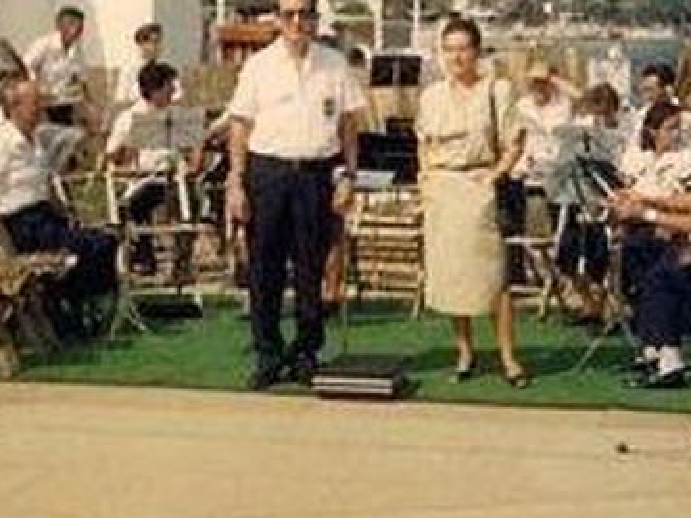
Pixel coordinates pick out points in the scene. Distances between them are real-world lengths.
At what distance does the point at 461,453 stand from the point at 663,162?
12.1ft

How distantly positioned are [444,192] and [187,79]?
13.9m

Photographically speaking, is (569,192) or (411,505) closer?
(411,505)

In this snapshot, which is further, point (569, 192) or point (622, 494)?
point (569, 192)

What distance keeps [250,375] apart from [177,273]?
322 cm

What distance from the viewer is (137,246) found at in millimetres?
14524

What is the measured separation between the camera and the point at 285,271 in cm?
1070

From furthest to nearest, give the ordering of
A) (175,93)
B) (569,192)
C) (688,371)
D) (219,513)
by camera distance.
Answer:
(175,93) > (569,192) > (688,371) > (219,513)

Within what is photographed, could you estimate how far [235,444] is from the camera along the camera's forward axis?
887 centimetres

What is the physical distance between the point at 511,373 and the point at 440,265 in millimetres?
712

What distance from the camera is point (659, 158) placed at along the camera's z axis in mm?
11841

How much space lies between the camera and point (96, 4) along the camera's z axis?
1389 inches

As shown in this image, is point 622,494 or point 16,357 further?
point 16,357

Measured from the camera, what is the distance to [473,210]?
1060cm

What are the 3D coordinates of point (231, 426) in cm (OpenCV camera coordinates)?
(-55, 81, 930)

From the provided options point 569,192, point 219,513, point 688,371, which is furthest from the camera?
point 569,192

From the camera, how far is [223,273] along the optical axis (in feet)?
49.1

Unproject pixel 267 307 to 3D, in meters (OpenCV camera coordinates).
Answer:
(-0.43, 0.27, 10.59)

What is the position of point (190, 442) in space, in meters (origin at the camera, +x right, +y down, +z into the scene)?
(-0.72, 0.85, 8.90)

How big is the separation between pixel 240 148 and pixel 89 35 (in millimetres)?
24893

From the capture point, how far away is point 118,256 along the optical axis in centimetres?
1228

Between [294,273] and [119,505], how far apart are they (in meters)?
3.28

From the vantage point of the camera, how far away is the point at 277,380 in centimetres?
1060
